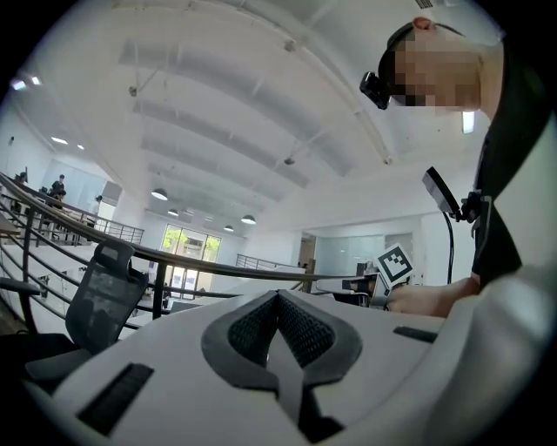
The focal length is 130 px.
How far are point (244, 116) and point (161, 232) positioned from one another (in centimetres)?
720.9

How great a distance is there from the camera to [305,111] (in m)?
2.070

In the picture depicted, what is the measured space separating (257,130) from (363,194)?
3084 mm

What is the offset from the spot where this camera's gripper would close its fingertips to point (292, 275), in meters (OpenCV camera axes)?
(0.151, 0.501, 1.267)

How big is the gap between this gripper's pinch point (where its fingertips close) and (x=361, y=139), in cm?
345.6

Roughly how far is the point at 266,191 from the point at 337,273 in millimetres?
4516

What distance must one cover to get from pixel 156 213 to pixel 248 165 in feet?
19.851

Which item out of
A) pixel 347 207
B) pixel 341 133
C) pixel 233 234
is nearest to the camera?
pixel 341 133

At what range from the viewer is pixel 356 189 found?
3.149m

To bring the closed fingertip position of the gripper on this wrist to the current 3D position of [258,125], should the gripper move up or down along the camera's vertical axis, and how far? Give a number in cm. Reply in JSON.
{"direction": "up", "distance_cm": 238.8}

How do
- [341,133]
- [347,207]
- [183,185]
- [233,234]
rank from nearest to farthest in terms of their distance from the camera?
[341,133] → [347,207] → [183,185] → [233,234]

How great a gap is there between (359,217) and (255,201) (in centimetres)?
470.1

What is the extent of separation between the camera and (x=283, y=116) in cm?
223.3

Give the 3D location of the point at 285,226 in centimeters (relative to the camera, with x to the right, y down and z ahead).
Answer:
(29.4, 4.8, 502.2)

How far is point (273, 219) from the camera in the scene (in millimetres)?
5746

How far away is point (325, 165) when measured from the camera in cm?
346.5

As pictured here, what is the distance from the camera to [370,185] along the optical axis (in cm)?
285.1

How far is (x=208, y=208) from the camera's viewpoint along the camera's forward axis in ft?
23.117

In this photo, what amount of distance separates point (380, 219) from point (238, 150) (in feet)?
13.197

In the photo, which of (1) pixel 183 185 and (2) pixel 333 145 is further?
(1) pixel 183 185

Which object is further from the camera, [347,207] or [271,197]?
[271,197]

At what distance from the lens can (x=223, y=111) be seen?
2325 millimetres

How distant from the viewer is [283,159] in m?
3.620

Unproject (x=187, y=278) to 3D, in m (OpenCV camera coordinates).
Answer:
(-5.987, 3.541, 7.384)

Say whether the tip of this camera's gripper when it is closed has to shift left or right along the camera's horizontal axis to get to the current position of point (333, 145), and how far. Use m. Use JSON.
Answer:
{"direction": "right", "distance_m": 1.297}

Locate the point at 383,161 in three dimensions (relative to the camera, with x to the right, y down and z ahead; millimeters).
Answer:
(2410, -1452, 2386)

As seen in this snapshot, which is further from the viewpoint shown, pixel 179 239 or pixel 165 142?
pixel 179 239
